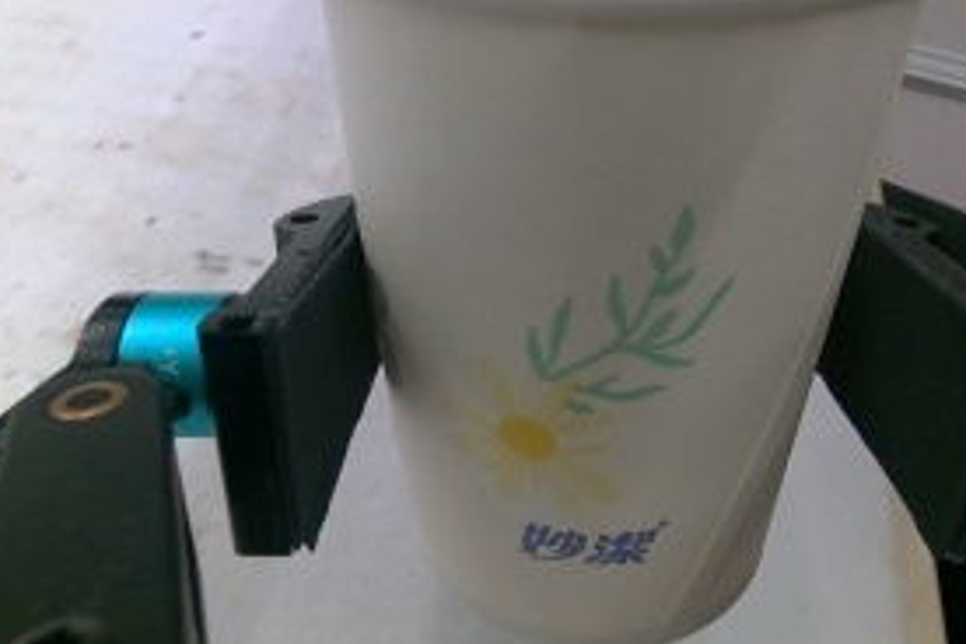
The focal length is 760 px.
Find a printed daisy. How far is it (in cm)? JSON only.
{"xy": [519, 428], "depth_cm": 7.9}
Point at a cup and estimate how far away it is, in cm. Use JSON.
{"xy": [617, 85], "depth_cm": 5.8}
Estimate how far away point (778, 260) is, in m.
0.07
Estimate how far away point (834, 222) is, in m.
0.07
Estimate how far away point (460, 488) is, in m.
0.09
